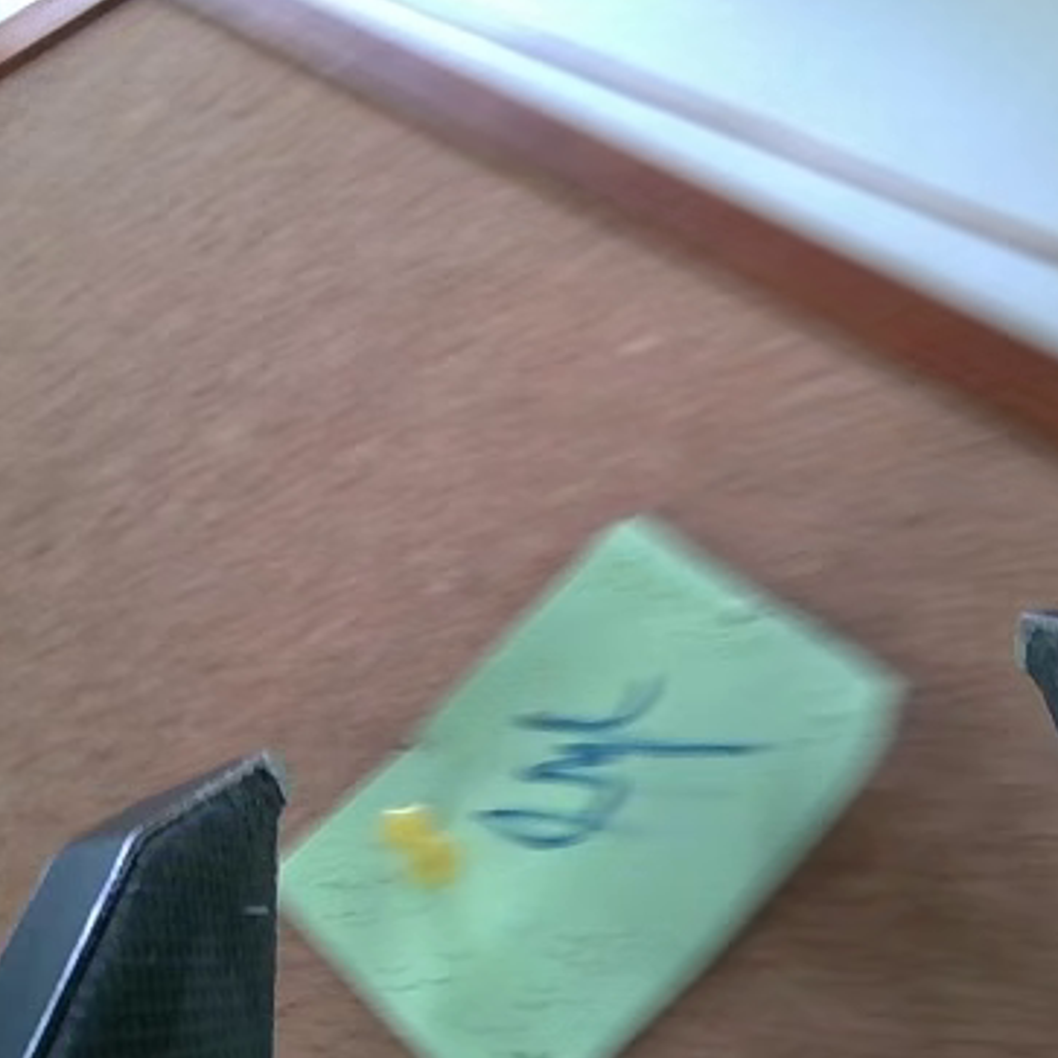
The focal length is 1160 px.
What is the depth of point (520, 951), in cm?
15.1
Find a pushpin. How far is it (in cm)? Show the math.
Location: (409, 829)
Opposite edges: (397, 808), (449, 882)
Apparent span = √((449 − 397)² + (882 − 808)²) = 90 px
Physical span ≈ 1.3 cm
Distance from the camera = focal length × physical span ÷ apparent span = 1160 × 1.3 ÷ 90 = 16.8 cm
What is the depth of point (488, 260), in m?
0.22
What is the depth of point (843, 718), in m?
0.16
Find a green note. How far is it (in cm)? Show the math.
Location: (663, 735)
Opposite edges: (387, 1022), (791, 610)
Apparent span = √((791 − 387)² + (1022 − 610)²) = 577 px
Physical span ≈ 8.2 cm
Distance from the camera = focal length × physical span ÷ apparent span = 1160 × 8.2 ÷ 577 = 16.5 cm
